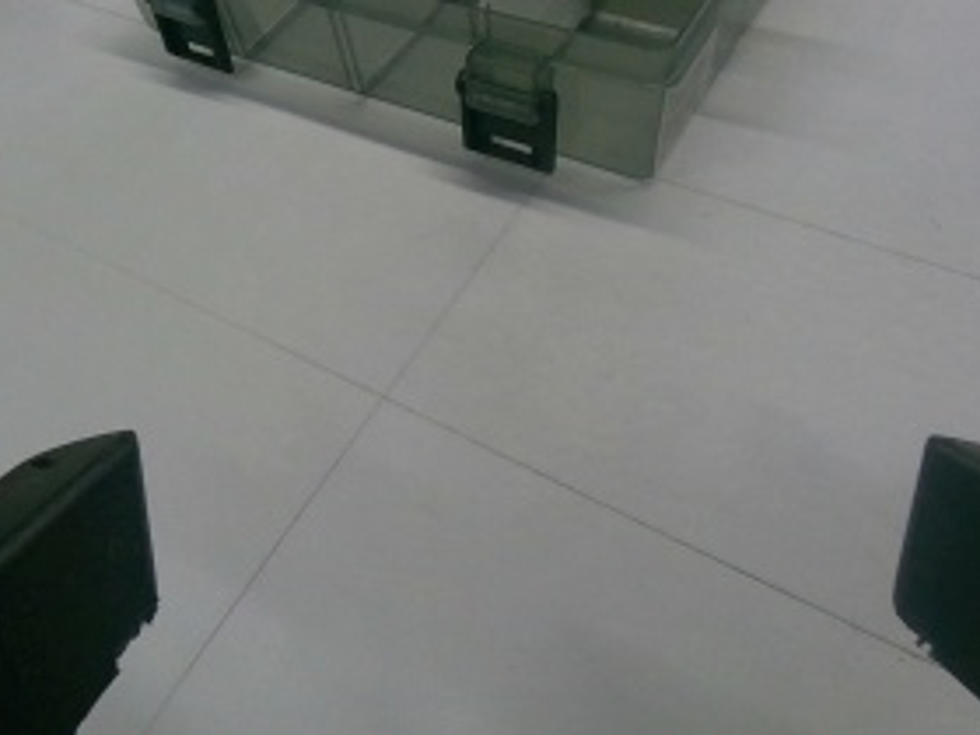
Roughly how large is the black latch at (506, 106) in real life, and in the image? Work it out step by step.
True span ~ 2.9 cm
Edges: (502, 160), (511, 51)
Span in pixels = sqrt((511 - 502)**2 + (160 - 51)**2) = 109 px
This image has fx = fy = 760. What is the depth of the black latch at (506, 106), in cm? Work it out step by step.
Distance = focal length * true span / span in pixels = 760 * 2.9 / 109 = 20.2 cm
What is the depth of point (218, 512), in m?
0.178
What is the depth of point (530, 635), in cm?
15.5
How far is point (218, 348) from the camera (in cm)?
20.1
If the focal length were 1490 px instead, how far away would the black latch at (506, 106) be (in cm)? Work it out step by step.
Distance = focal length * true span / span in pixels = 1490 * 2.9 / 109 = 39.6 cm
